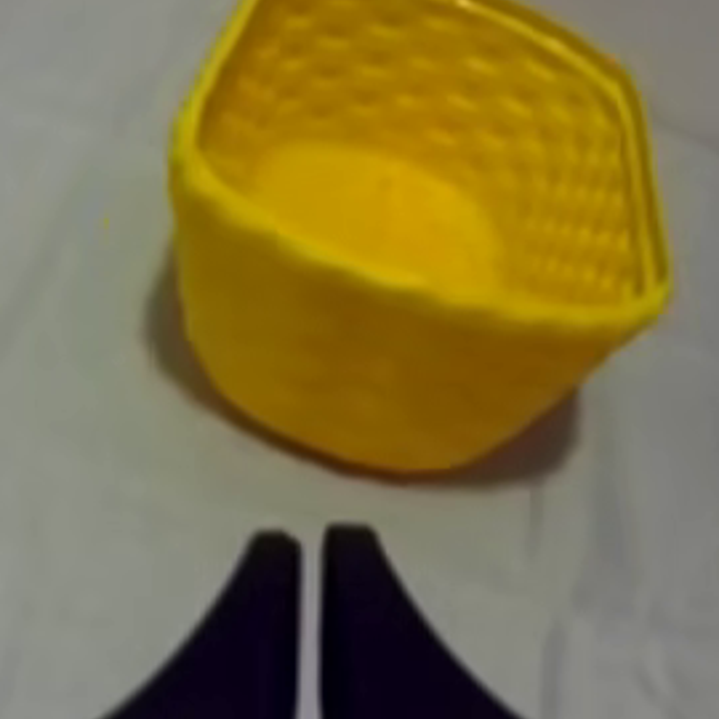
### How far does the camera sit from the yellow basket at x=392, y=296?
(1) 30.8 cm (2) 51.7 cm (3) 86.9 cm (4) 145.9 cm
1

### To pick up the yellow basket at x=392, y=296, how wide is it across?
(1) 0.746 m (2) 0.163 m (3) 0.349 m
2

